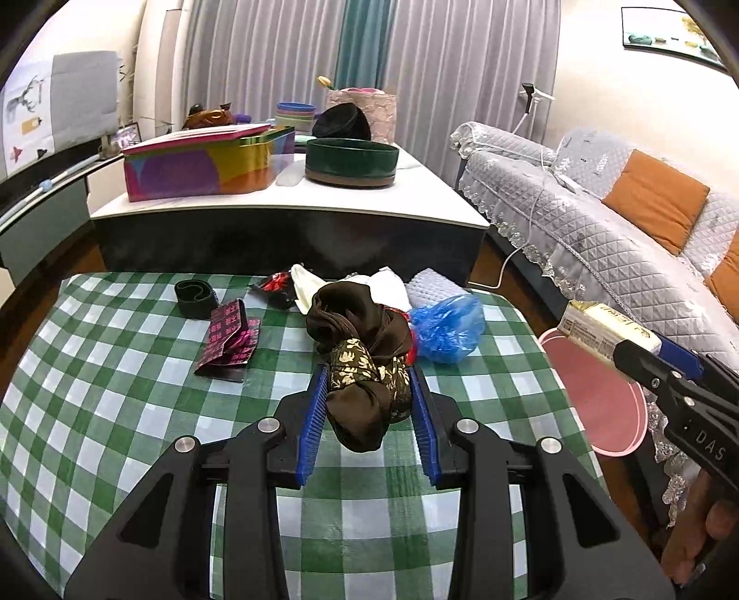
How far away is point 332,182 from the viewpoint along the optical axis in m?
0.37

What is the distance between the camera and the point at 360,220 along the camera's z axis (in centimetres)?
31.7

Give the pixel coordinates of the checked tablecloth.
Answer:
[115, 392]

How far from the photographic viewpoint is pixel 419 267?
0.36m

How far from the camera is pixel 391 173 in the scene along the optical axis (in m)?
0.39

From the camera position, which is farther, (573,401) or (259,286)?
(573,401)

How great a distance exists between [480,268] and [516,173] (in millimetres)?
461

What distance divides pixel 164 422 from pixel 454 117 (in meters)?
2.30

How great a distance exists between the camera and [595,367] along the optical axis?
1.282ft

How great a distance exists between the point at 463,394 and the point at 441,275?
154 millimetres

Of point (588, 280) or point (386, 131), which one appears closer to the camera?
point (588, 280)

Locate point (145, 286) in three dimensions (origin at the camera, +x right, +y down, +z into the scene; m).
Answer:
(-0.308, -0.020, 0.301)

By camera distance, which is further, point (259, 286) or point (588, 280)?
point (588, 280)

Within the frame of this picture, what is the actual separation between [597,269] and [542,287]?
0.27 metres

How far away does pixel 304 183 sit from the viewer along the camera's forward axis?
1.213 feet

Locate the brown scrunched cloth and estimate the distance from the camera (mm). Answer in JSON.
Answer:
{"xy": [366, 364], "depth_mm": 106}

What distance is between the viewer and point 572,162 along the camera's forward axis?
4.251ft

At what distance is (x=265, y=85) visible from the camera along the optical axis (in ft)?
4.85

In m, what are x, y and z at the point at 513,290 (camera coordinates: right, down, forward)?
(0.548, -0.041, 0.990)
